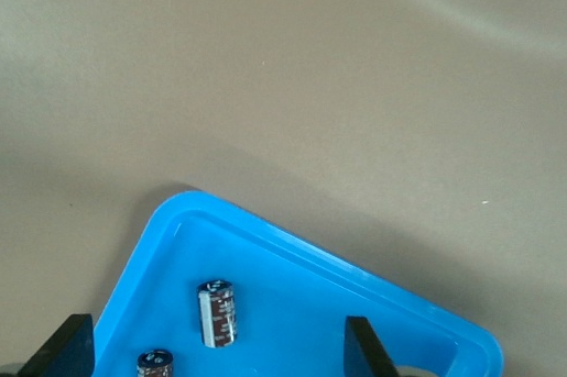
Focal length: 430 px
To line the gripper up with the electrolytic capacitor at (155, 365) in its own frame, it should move 62 mm left and 103 mm down.
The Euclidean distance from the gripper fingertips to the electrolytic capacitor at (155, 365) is 205 mm.
